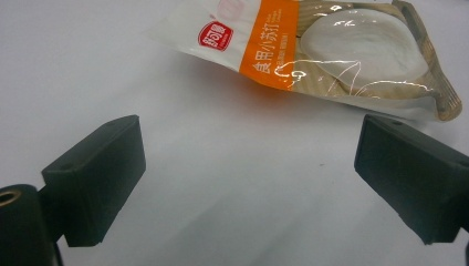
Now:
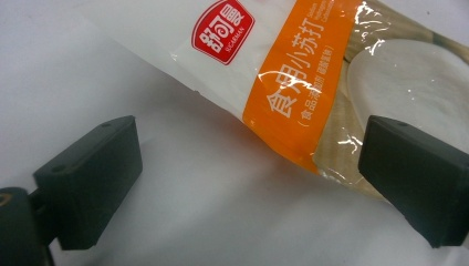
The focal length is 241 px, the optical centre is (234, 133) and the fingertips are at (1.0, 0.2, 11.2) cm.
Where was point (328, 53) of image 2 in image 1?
[285, 37]
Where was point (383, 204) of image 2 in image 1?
[351, 109]
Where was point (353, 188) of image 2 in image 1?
[325, 99]
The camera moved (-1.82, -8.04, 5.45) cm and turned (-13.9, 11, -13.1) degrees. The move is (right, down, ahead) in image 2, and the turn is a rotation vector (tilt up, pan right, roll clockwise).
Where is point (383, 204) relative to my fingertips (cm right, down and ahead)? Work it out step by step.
In image 1: (351, 109)
Lens distortion: small
Without the rotation = (351, 109) rotated by (13.9, -11, 13.1) degrees = (311, 74)
Parallax in y = 74 - 204 = -130 px
Pixels from centre = 74 - 133 = -59 px
Depth = (focal length * move down - pixels from centre * move ahead) / parallax = (241 * (-8.04) - (-59) * 5.45) / (-130) = (-1937.64 - (-321.55)) / (-130) = -1616.09 / (-130) = 12.4 cm
Right of the camera = (x - centre x) * depth / focal length = (383 - 234) * 12.4 / 241 = 7.7 cm
Down from the camera = (y - centre y) * depth / focal length = (204 - 133) * 12.4 / 241 = 3.7 cm
Offset = (right, down, depth) - fingertips = (7.7, 3.7, 12.4) - (1.0, 0.2, 11.2) = (6.7, 3.5, 1.2) cm
Between the fingers? no
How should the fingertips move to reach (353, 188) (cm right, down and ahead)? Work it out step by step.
In image 1: (325, 99)
Lens distortion: small
Without the rotation = (325, 99) rotated by (13.9, -11, 13.1) degrees = (291, 57)
Parallax in y = 57 - 188 = -131 px
Pixels from centre = 57 - 133 = -76 px
Depth = (focal length * move down - pixels from centre * move ahead) / parallax = (241 * (-8.04) - (-76) * 5.45) / (-131) = (-1937.64 - (-414.2)) / (-131) = -1523.44 / (-131) = 11.6 cm
Right of the camera = (x - centre x) * depth / focal length = (353 - 234) * 11.6 / 241 = 5.7 cm
Down from the camera = (y - centre y) * depth / focal length = (188 - 133) * 11.6 / 241 = 2.6 cm
Offset = (right, down, depth) - fingertips = (5.7, 2.6, 11.6) - (1.0, 0.2, 11.2) = (4.7, 2.4, 0.4) cm
Between the fingers? no
